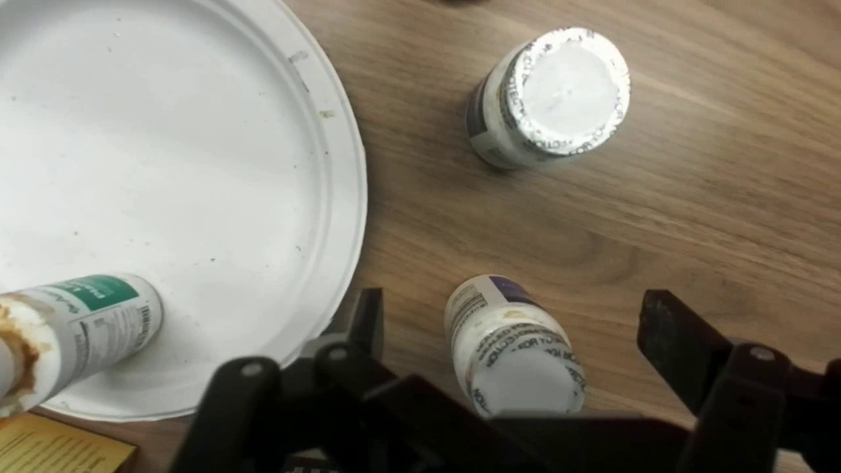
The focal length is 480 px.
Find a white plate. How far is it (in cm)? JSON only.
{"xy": [198, 164], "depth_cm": 23.1}
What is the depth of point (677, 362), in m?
0.137
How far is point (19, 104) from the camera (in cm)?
22.4
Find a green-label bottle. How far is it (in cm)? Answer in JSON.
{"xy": [99, 322], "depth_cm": 19.1}
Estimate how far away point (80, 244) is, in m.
0.235
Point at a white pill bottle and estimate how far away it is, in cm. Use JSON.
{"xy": [490, 322], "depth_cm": 18.1}
